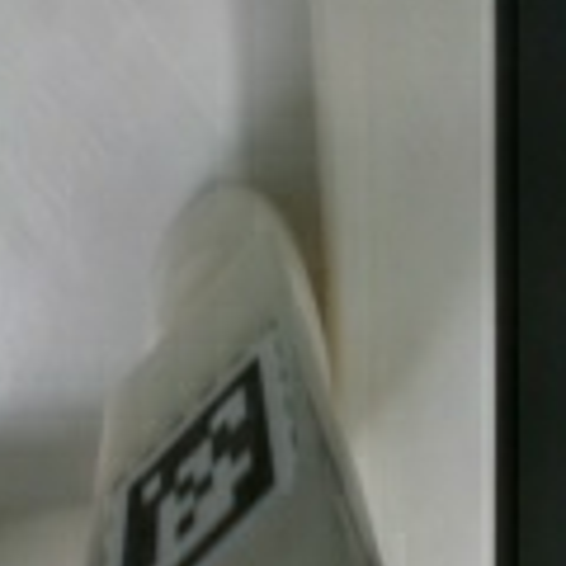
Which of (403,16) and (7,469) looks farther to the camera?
(7,469)

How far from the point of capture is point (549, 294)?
16.1 centimetres

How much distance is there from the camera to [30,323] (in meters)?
0.150

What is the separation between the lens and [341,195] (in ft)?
0.411

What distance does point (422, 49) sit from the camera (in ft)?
0.400

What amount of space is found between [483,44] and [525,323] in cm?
5.2

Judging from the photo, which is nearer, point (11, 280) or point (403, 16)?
point (403, 16)

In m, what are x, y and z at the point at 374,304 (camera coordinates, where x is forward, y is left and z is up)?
(0.128, -0.016, -0.002)

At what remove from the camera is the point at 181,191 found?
0.490ft

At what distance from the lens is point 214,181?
0.150m

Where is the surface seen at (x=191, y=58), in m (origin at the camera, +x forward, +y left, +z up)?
(0.146, 0.018, 0.025)

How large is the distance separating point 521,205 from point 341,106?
53 mm

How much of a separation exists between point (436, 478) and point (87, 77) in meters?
0.078

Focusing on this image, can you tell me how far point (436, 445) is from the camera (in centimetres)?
13.3

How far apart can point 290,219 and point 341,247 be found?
0.027 m

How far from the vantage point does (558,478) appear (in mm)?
169

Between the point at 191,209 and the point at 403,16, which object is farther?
the point at 191,209

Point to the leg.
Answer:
[224,525]
